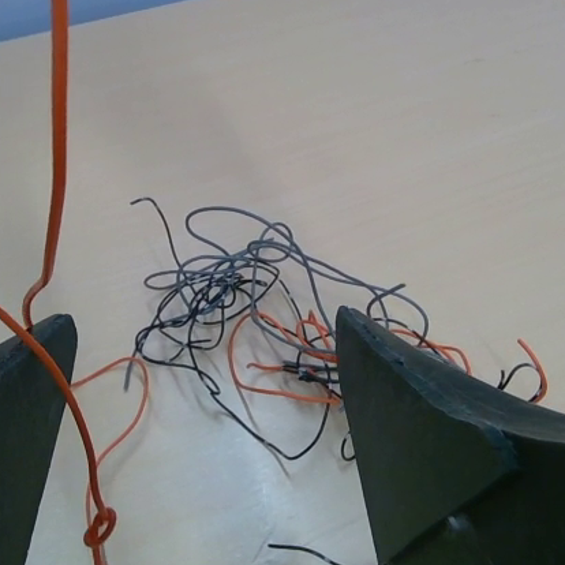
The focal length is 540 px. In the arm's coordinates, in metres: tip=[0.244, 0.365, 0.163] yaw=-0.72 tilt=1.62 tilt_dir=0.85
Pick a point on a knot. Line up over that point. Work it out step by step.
Knot: pixel (103, 526)
Spot straight below the gripper: (218, 497)
Offset right in the picture ≈ -0.053 m
Offset up in the picture ≈ -0.012 m
Picture right, in the arm's axes = (cos(yaw), sin(yaw)) = (cos(-0.72), sin(-0.72)) = (0.752, -0.659)
Picture up, in the arm's axes = (-sin(yaw), cos(yaw)) = (0.659, 0.752)
Move = offset right × picture right + offset up × picture up = -0.053 × (0.752, -0.659) + (-0.012) × (0.659, 0.752) = (-0.048, 0.026) m
New position = tip + move = (0.244, 0.365) + (-0.048, 0.026) = (0.196, 0.391) m
Length of the move = √((-0.048)² + 0.026²) = 0.055 m
Lined up before the move (within 0.02 m)? 0.055 ≥ 0.02, so no
